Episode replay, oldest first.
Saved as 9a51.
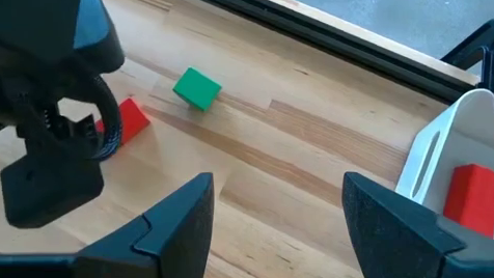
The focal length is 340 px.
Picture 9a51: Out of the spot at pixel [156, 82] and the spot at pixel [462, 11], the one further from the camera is the spot at pixel [462, 11].
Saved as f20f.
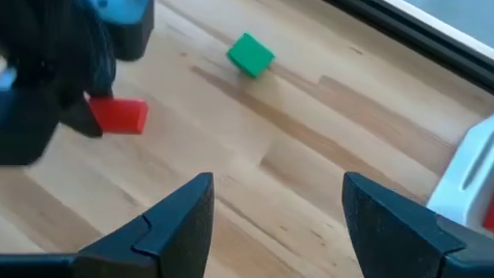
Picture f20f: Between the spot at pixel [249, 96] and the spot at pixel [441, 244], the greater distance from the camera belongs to the spot at pixel [249, 96].
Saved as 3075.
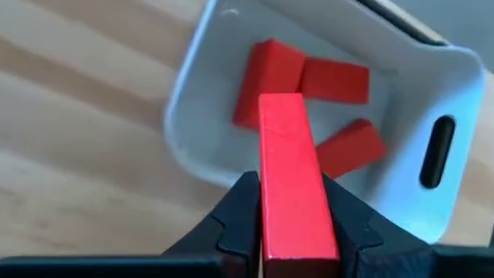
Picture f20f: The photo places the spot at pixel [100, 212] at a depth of 32.7 centimeters.
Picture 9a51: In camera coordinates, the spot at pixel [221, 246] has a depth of 31.7 centimeters.
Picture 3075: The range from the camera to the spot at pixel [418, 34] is 29.4 centimeters.
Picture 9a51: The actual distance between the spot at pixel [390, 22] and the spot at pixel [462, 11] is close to 30.9 centimeters.
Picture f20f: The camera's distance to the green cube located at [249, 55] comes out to 32.4 centimeters.
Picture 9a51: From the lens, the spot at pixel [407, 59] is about 33.7 centimeters away.
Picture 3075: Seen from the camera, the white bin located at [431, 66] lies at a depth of 25.6 centimeters.
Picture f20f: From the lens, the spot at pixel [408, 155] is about 32.1 centimeters away.
